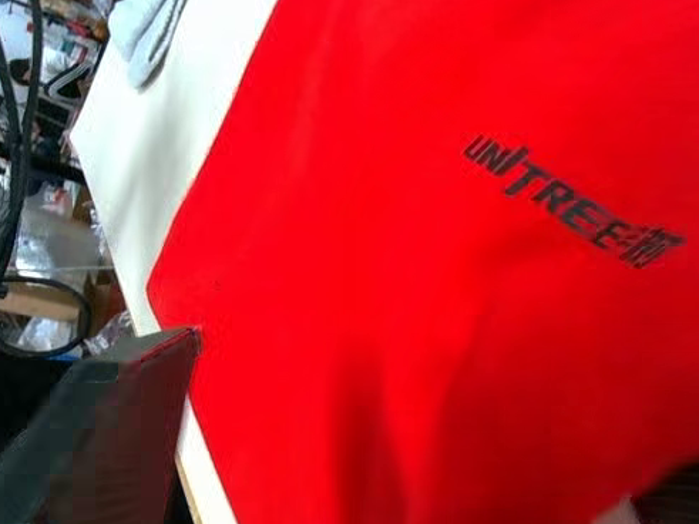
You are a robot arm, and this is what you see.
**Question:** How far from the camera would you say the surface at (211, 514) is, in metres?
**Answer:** 0.196 metres

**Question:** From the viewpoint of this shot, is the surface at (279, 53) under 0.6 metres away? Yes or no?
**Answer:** yes

